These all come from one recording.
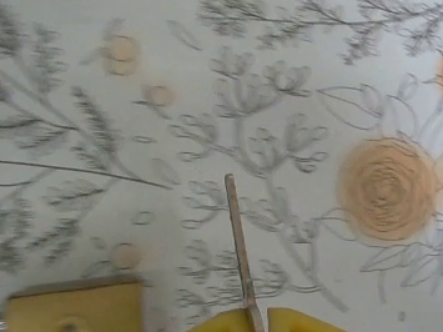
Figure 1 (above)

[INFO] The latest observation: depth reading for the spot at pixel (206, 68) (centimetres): 17.0
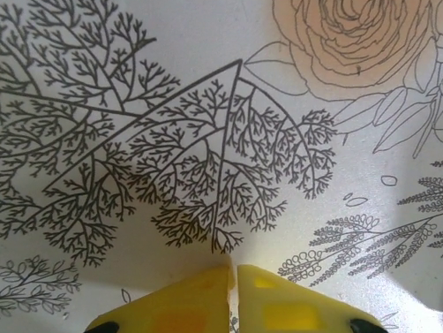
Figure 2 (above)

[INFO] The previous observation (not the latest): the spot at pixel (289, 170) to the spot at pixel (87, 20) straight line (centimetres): 8.6
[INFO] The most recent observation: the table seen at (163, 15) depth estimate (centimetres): 6.5
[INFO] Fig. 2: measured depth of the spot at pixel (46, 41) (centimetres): 6.3
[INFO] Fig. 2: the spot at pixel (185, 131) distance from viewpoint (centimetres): 7.5
